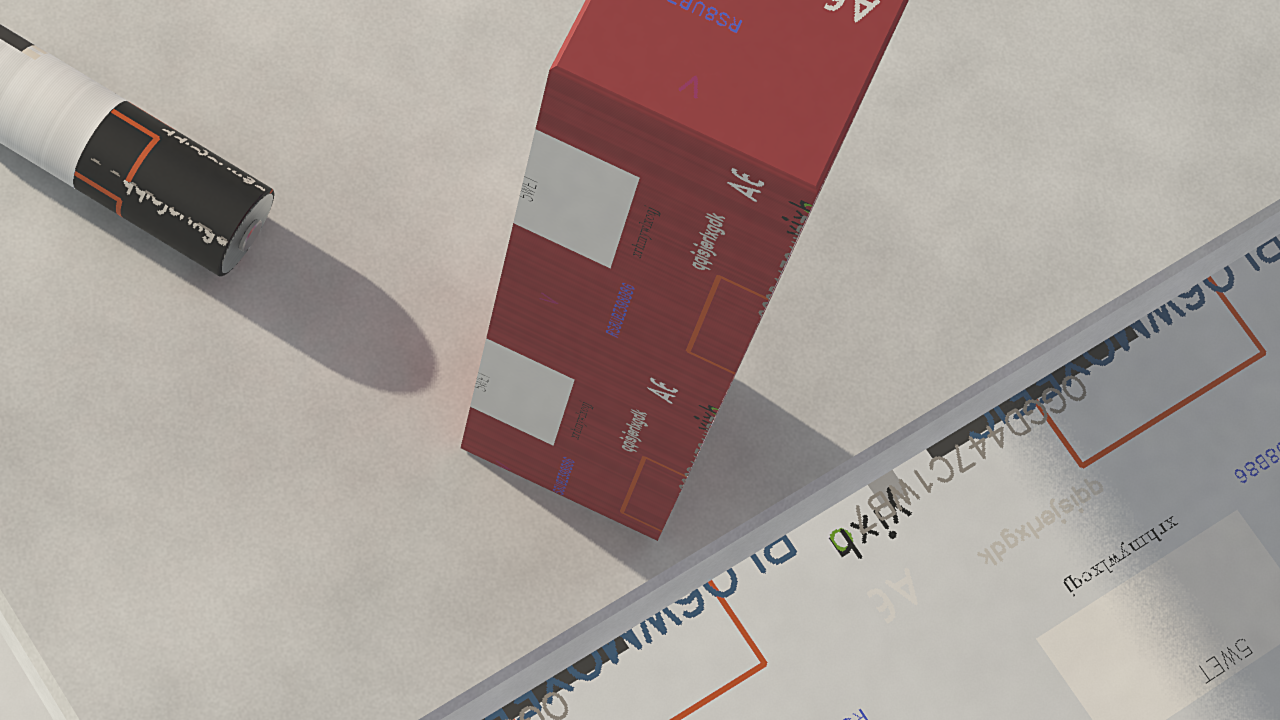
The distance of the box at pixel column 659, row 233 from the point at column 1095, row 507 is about 93 cm.
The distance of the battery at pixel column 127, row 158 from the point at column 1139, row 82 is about 22 cm.
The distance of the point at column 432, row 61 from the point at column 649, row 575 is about 12 cm.
